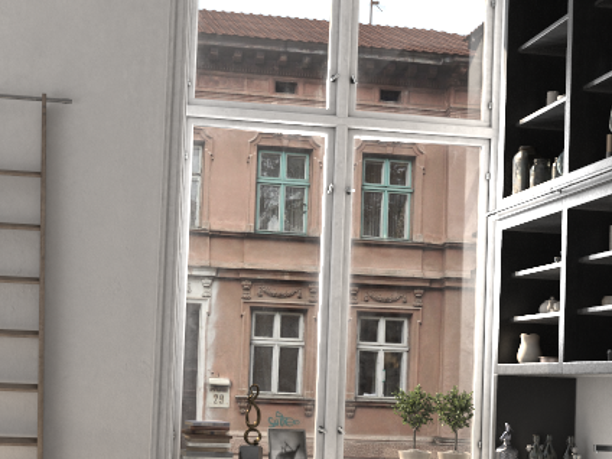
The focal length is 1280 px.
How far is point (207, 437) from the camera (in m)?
6.622
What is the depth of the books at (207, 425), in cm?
664.3
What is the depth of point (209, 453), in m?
6.617
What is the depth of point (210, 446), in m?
6.623
